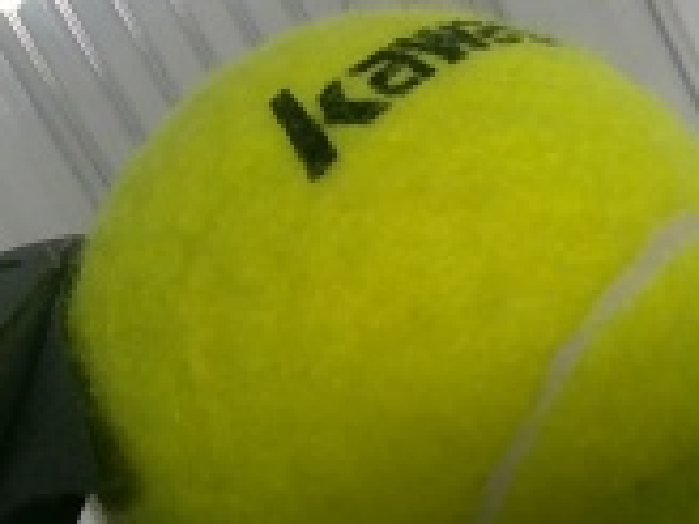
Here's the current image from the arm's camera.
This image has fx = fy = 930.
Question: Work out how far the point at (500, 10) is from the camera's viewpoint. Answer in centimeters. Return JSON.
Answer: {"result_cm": 19.1}

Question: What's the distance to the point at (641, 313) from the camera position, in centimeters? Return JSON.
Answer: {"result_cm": 6.3}

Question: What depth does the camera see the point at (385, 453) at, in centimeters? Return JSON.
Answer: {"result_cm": 6.1}

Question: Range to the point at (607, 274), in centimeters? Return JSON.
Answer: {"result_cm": 6.2}

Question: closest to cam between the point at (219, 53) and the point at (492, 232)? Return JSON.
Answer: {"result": "point at (492, 232)"}

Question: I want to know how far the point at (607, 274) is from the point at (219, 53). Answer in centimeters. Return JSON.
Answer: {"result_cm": 14.4}

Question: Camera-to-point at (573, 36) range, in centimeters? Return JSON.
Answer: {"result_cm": 19.0}

